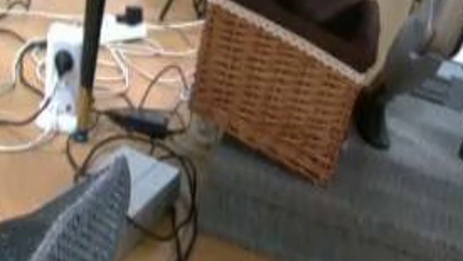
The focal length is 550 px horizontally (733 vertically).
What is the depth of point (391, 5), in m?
1.38
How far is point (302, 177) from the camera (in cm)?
104.8
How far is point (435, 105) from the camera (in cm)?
167.3
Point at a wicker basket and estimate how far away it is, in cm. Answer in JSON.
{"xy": [271, 90], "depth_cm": 100.7}
